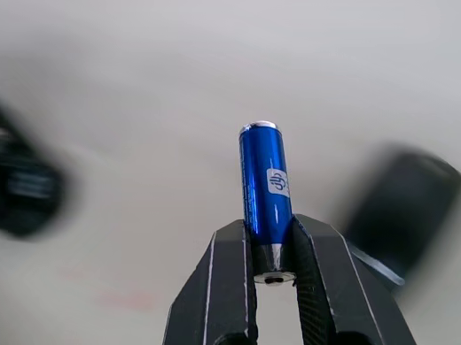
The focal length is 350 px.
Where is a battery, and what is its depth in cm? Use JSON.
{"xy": [267, 204], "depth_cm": 9.7}
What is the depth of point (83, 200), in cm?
23.0
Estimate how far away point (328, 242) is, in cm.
7.8
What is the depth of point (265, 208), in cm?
9.7
